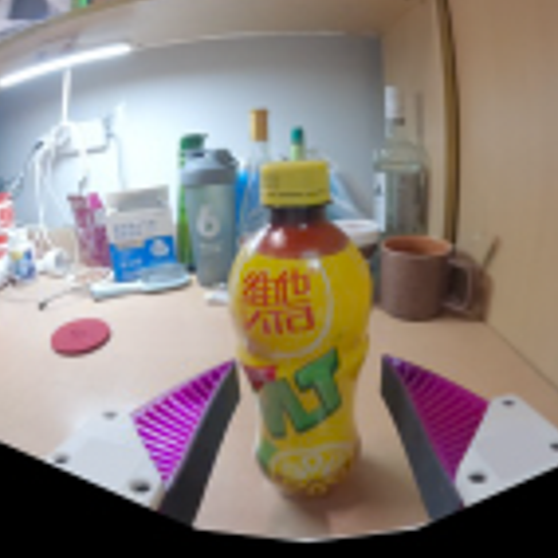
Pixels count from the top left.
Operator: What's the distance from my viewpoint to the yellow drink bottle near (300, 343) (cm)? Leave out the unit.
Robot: 13.5
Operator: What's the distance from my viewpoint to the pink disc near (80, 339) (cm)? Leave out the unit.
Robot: 38.3
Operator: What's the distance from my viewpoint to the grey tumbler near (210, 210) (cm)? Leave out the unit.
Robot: 50.6
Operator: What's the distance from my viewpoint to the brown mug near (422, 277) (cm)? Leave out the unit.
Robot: 39.2
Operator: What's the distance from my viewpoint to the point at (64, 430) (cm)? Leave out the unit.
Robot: 24.0
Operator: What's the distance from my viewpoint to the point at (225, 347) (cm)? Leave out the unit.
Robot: 38.9
